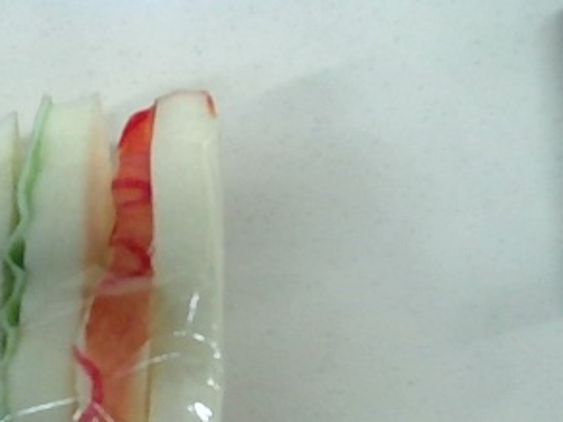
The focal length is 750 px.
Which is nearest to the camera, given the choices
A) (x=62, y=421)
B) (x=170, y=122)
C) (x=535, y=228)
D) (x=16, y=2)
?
(x=62, y=421)

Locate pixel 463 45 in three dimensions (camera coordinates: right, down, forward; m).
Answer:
(0.043, -0.039, 0.190)

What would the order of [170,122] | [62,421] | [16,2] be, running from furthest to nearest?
[16,2] > [170,122] > [62,421]

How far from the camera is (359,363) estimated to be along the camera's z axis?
0.21m

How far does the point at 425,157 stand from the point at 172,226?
3.41 inches

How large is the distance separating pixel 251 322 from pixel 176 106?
67 mm

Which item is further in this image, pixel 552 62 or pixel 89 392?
pixel 552 62

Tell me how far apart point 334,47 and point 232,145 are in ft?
0.11

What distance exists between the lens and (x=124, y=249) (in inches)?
4.96

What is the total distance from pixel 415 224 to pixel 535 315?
43mm

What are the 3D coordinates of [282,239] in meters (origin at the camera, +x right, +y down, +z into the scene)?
(0.000, 0.008, 0.196)

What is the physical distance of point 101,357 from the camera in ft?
0.37

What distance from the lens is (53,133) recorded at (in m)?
0.15

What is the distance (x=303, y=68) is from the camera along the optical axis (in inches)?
7.37

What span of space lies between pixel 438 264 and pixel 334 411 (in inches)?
1.96

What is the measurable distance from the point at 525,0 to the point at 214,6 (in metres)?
0.07

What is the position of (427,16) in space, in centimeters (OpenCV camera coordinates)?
(3.4, -4.5, 18.8)

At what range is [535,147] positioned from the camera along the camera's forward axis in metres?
0.20

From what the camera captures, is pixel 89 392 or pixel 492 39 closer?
pixel 89 392

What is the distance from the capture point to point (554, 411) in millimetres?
217

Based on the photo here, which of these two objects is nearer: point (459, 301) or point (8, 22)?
point (8, 22)

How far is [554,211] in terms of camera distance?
20.2 cm

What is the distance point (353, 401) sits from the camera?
21.0 centimetres
